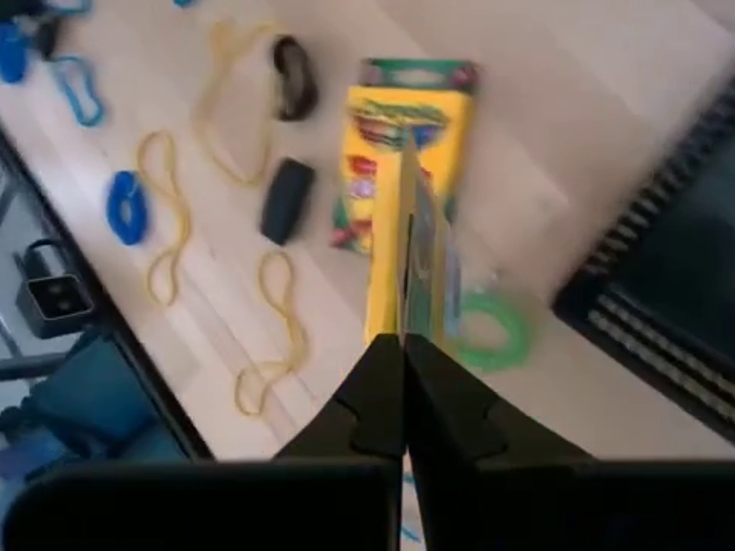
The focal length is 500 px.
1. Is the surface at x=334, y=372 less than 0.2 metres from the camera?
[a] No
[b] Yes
a
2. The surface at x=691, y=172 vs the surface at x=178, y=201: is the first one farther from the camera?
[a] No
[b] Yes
a
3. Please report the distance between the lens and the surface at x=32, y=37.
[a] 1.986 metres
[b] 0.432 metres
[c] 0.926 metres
b
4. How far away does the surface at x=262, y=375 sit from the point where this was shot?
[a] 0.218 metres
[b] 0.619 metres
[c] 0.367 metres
c
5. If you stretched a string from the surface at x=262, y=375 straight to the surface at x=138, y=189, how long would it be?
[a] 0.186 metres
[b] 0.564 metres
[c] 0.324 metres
a
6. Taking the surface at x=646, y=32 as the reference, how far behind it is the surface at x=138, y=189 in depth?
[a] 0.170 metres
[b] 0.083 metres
a
